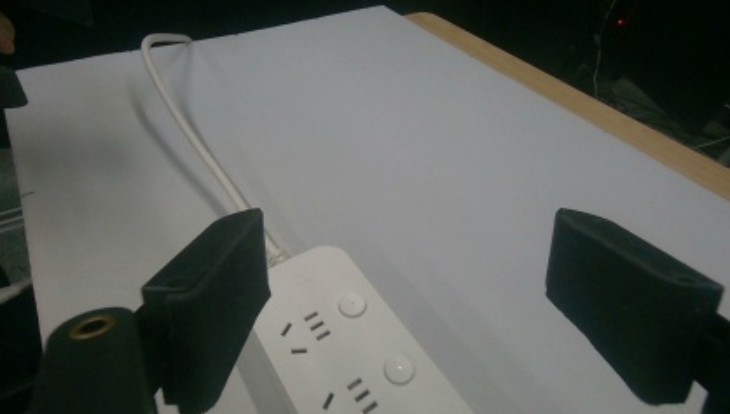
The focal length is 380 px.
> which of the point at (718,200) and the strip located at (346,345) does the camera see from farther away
point at (718,200)
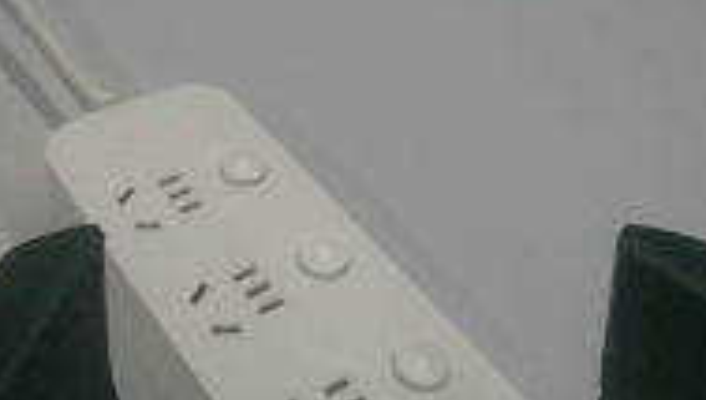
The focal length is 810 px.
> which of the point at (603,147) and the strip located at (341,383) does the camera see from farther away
point at (603,147)
